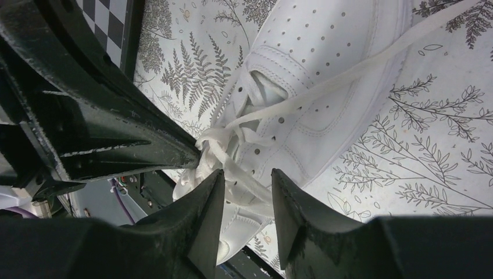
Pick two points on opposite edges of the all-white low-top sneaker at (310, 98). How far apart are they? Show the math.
Actual span ≈ 9.5 cm
Edges: (251, 47), (355, 138)
Span in pixels = sqrt((355 - 251)^2 + (138 - 47)^2) = 138 px
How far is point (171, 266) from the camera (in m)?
0.058
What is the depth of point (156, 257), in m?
0.052
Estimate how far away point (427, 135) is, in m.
0.172
